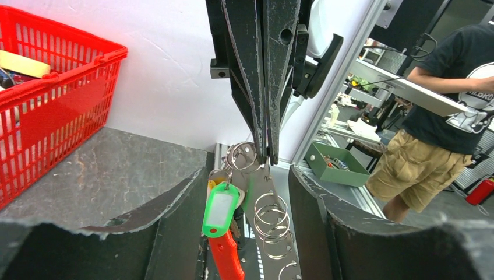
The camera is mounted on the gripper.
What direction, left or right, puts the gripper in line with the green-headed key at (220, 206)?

From what I can see, left.

